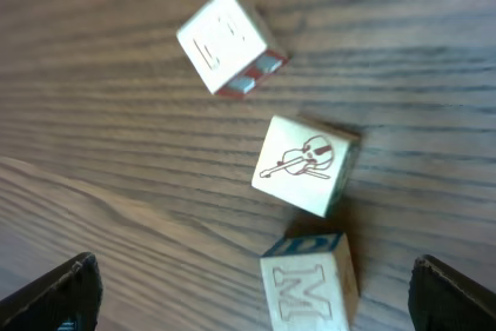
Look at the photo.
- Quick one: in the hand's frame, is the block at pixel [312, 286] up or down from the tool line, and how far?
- Move the gripper 3.6 centimeters down.
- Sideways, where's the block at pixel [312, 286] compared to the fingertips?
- For the block at pixel [312, 286]: 2.1 centimeters right.
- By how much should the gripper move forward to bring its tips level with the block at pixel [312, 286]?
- Around 3.1 centimeters forward.
